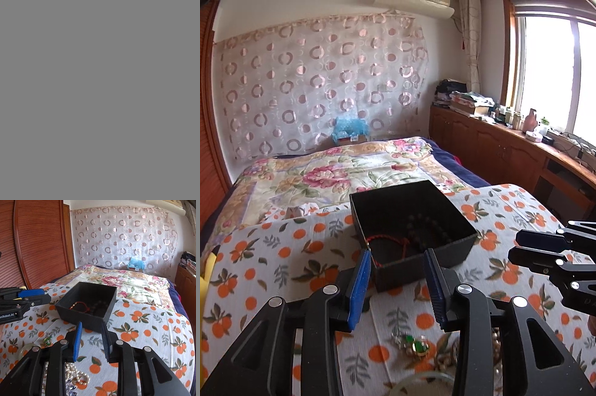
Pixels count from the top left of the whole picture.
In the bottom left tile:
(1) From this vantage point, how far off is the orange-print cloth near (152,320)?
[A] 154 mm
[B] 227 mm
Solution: [B] 227 mm
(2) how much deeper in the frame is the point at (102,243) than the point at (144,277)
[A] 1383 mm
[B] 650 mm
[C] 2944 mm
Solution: [B] 650 mm
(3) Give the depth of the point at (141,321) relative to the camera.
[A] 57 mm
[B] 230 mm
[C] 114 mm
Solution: [B] 230 mm
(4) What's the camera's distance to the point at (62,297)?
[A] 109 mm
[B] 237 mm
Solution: [B] 237 mm
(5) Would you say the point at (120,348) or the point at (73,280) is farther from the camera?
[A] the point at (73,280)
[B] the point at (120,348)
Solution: [A] the point at (73,280)
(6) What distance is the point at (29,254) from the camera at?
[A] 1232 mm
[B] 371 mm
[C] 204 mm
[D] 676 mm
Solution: [D] 676 mm
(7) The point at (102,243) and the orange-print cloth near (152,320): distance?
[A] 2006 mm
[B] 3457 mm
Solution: [A] 2006 mm
